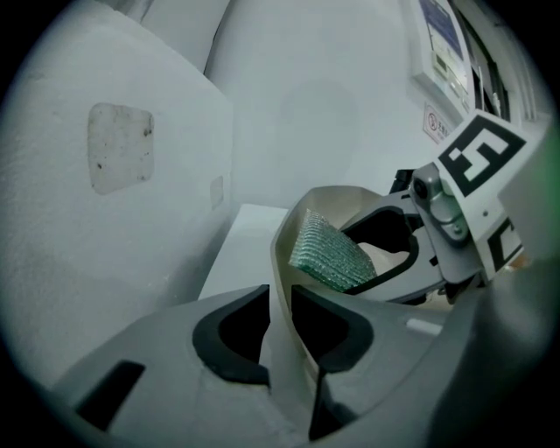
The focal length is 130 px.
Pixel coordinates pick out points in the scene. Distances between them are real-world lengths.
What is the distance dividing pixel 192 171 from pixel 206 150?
1.89 inches

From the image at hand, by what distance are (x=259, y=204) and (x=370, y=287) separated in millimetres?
300

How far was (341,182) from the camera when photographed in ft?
1.079

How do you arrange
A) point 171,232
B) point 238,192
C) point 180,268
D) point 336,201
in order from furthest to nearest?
point 238,192, point 336,201, point 180,268, point 171,232

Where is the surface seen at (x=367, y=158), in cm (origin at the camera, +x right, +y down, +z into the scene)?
(23.8, -17.3, 30.2)

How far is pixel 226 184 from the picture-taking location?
279 mm

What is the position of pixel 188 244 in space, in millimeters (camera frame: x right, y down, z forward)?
(-128, 31, 161)

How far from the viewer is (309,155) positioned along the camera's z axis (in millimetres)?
295

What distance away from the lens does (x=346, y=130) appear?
269 millimetres

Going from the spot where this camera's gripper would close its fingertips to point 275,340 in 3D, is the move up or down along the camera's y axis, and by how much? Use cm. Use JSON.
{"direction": "down", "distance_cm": 8.2}

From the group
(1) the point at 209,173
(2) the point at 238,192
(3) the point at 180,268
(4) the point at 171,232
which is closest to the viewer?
(4) the point at 171,232

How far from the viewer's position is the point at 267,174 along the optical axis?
30.9cm

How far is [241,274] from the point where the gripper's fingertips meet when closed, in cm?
9.4

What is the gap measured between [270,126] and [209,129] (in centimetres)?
14.9

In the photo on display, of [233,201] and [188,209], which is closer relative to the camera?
[188,209]

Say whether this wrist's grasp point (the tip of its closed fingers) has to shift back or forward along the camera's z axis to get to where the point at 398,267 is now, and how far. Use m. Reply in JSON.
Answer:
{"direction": "back", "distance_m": 0.028}

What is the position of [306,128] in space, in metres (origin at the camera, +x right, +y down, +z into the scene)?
(0.061, -0.218, 0.265)

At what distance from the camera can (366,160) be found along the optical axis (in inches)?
11.96

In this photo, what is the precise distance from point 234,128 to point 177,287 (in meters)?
0.321

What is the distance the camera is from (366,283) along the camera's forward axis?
96mm

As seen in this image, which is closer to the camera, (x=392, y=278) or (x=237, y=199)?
(x=392, y=278)

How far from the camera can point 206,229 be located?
215mm

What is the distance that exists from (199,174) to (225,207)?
0.427 feet

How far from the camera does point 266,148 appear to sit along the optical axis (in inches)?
11.09

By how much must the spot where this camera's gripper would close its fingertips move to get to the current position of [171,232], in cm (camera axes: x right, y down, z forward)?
(-13.1, -4.2, 1.3)

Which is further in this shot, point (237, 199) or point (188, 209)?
point (237, 199)

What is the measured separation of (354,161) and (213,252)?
404mm
